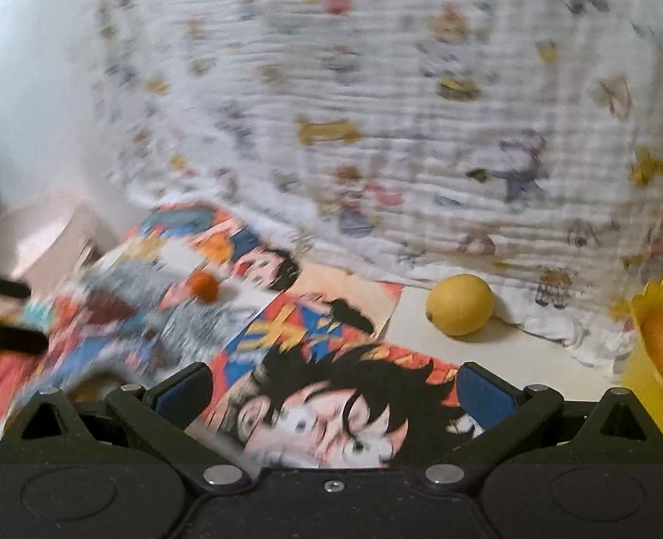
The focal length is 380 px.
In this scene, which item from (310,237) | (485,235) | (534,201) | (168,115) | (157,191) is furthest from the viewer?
(157,191)

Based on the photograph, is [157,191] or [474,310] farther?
[157,191]

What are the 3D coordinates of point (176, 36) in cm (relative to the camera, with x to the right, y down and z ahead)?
(-20.7, -31.1, 40.5)

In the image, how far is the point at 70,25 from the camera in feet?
1.865

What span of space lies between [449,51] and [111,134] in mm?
631

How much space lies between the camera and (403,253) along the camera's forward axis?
1.252 ft

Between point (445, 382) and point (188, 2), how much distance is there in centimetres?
51.2

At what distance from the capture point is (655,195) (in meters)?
0.216

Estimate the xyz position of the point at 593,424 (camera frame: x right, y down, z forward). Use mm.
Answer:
(57, 34, 63)

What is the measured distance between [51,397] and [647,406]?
0.307m

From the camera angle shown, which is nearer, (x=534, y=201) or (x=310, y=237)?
(x=534, y=201)

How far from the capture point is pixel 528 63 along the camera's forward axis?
0.228 metres

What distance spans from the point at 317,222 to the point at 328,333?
0.132 metres

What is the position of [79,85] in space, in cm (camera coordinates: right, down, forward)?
(-57.1, -41.8, 64.3)

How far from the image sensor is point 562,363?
11.55 inches

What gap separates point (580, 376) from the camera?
0.279 metres

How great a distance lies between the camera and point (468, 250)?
34.2 centimetres

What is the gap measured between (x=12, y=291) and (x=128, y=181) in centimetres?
45.9

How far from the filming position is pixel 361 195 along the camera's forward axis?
1.217 ft

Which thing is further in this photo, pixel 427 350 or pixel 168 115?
pixel 168 115

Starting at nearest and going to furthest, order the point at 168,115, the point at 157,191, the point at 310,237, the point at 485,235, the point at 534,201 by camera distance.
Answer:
the point at 534,201 < the point at 485,235 < the point at 310,237 < the point at 168,115 < the point at 157,191

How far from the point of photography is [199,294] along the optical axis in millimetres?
378

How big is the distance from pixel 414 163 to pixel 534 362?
0.209 m
